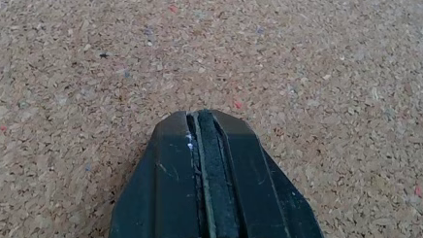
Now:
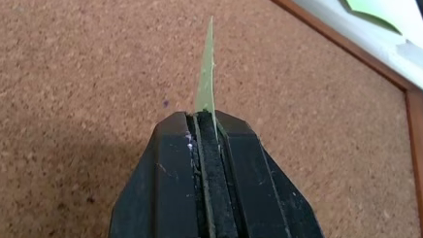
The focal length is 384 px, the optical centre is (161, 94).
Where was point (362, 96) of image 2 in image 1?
out of view
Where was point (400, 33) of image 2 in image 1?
out of view
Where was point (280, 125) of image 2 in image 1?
out of view
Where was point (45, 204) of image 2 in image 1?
[57, 62]
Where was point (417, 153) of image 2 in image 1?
out of view
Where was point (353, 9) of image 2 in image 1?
out of view
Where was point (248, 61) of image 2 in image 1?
out of view
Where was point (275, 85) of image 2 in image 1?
out of view
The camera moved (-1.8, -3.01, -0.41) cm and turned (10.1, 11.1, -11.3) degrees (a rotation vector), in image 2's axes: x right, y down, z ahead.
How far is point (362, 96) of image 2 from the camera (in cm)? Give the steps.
In image 1: out of view, so can't triangulate
Depth ≈ 24.7 cm
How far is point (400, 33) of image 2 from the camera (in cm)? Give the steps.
In image 1: out of view, so can't triangulate
Depth ≈ 41.5 cm
